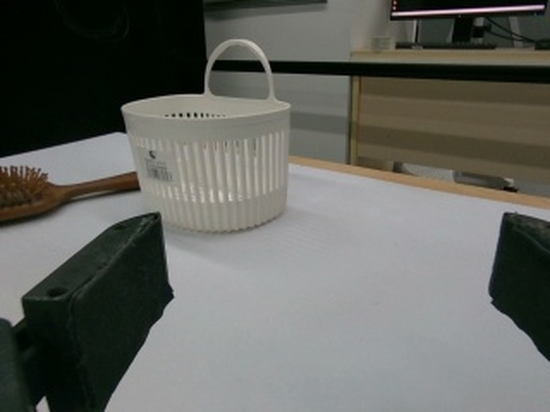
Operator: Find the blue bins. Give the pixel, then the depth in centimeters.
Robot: I can't tell, because I don't see any blue bins.
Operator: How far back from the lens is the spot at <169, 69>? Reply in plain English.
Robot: The spot at <169, 69> appears at a camera distance of 130.2 cm.
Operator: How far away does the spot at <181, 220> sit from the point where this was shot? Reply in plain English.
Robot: From where the picture was taken, the spot at <181, 220> is about 32.6 cm away.
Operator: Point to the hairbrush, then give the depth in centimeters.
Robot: <7, 196>, 36.3 cm
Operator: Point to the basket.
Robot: <208, 163>
